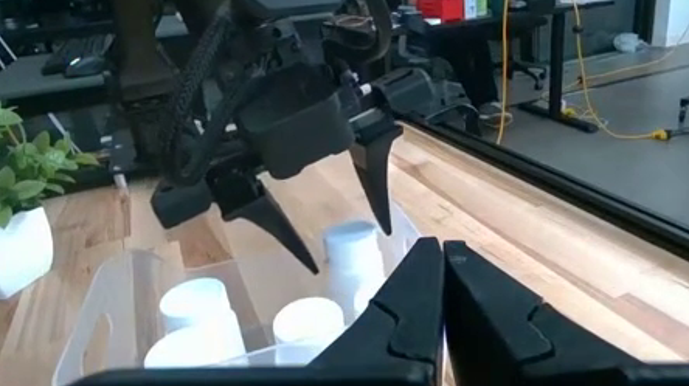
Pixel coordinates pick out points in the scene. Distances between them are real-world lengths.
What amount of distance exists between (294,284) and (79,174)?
0.423 m

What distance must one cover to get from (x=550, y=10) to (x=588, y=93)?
3.343 ft

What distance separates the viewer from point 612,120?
313.5 cm

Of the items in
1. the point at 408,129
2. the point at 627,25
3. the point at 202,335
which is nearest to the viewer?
the point at 202,335

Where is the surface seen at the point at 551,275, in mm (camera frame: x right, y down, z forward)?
(167, 66, 391)

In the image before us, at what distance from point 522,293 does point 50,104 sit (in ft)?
4.172

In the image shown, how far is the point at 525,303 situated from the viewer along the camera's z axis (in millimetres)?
72

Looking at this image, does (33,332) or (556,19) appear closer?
(33,332)

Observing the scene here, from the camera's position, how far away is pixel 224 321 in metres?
0.289

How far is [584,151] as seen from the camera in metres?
2.787

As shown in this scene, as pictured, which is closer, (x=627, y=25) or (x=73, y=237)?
(x=73, y=237)

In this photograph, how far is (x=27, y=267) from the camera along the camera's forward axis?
48.3cm

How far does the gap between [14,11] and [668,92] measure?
4.365 m

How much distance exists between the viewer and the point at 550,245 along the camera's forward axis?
1.414 ft

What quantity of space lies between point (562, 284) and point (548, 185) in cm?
18.0

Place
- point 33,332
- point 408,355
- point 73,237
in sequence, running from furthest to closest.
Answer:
point 73,237 > point 33,332 > point 408,355

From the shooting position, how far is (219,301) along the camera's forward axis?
0.295 m

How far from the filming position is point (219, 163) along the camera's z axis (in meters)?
0.305

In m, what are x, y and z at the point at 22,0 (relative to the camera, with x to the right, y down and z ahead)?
(-1.840, -1.110, 3.046)

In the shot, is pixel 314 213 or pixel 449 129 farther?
pixel 449 129

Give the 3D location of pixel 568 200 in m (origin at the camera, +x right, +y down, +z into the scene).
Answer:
(0.232, 0.008, 0.498)

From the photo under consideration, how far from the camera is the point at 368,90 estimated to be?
12.14 inches

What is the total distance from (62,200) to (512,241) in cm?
56.0
